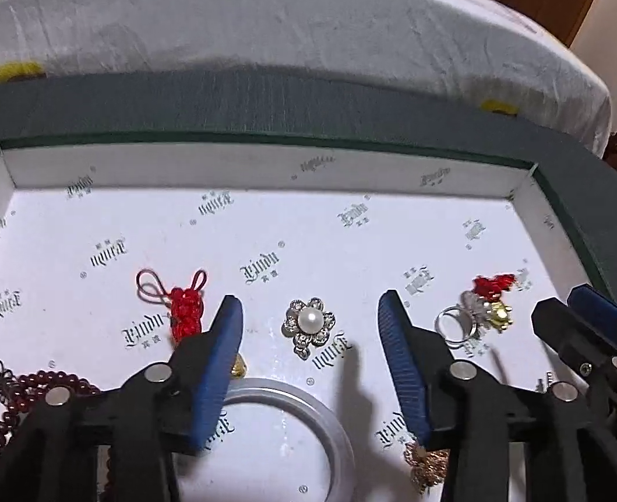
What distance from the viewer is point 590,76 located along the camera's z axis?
0.36m

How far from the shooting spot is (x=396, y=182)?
196 millimetres

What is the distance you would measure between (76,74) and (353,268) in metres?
0.32

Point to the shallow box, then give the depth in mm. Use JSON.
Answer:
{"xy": [249, 168], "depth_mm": 174}

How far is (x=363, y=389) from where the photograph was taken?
138 millimetres

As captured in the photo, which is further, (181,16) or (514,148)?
(514,148)

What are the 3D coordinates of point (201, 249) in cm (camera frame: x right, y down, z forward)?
(-4.9, 0.0, 15.9)

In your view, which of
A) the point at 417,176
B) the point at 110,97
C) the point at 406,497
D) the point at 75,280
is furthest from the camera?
the point at 110,97

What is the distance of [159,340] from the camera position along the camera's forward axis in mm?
132

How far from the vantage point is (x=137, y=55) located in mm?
276

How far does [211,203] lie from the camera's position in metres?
0.17

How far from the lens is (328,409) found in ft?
0.40

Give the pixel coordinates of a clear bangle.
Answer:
(336,442)

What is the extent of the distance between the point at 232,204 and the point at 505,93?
0.38 m

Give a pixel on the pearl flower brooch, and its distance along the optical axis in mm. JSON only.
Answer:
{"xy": [308, 326], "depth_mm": 149}

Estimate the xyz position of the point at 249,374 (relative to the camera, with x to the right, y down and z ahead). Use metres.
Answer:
(-0.023, 0.048, 0.133)

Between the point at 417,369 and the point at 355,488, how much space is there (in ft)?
0.23

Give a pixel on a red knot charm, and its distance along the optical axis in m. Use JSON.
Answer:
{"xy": [184, 308], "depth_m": 0.127}

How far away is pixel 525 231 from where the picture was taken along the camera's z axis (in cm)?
21.0

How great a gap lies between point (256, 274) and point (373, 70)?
0.886 ft

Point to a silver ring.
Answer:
(455, 326)

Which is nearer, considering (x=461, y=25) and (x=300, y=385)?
(x=300, y=385)
